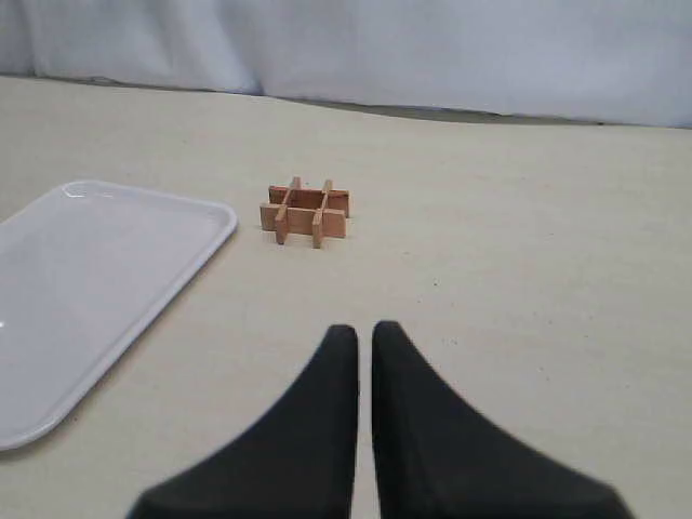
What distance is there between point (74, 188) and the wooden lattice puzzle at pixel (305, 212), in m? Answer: 0.239m
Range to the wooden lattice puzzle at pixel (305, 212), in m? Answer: 0.459m
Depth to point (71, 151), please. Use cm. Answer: 59.7cm
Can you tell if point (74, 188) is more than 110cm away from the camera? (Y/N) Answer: N
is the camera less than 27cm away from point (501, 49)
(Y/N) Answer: N
